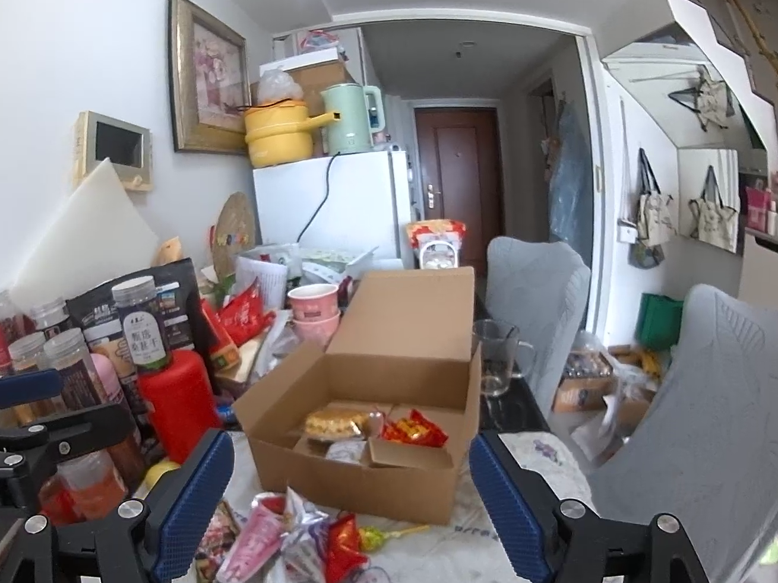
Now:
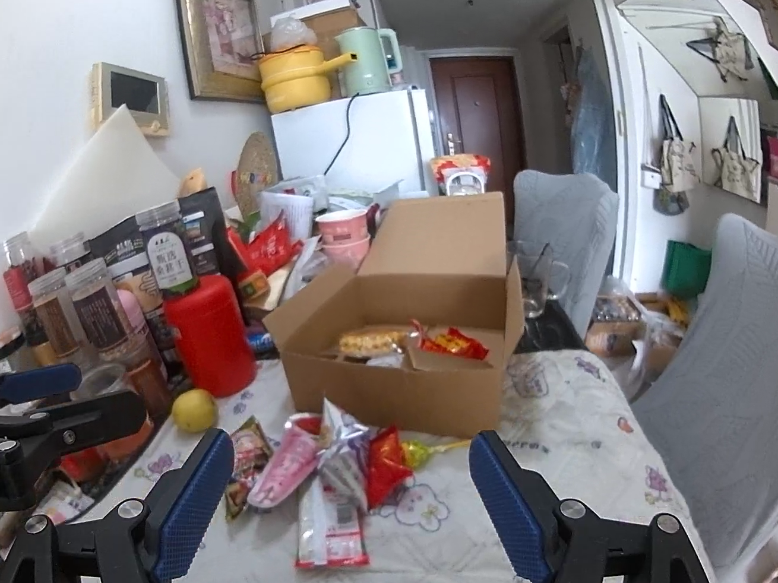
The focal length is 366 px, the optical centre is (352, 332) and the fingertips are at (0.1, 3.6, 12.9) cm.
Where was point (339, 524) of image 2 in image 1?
out of view
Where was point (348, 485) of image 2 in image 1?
[307, 570]
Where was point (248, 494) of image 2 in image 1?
[217, 570]
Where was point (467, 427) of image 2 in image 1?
[421, 516]
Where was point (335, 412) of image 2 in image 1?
[297, 499]
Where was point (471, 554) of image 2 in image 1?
out of view
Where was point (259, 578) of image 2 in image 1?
out of view
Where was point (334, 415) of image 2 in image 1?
[296, 503]
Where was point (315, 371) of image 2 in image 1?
[279, 459]
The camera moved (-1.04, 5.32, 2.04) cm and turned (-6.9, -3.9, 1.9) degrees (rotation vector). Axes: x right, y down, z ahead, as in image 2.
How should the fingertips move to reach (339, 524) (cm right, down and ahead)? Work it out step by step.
Same point in image 1: out of view, so can't triangulate
Depth by eye ≈ 27.4 cm
Right of the camera ≈ -1.0 cm
Down from the camera ≈ 15.9 cm
From the fingertips = (right, down, depth) - fingertips = (-1.0, 15.9, 27.4) - (0.1, 3.6, 12.9) = (-1.1, 12.3, 14.5) cm
If I closed now, would that point be between the fingertips? no
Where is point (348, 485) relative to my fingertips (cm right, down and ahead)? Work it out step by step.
Same point in image 1: (307, 570)
Lens distortion: too large to triangulate
Depth by eye ≈ 28.0 cm
Right of the camera ≈ -0.3 cm
Down from the camera ≈ 12.5 cm
From the fingertips = (right, down, depth) - fingertips = (-0.3, 12.5, 28.0) - (0.1, 3.6, 12.9) = (-0.4, 8.9, 15.1) cm
If I closed now, would that point be between the fingertips? no
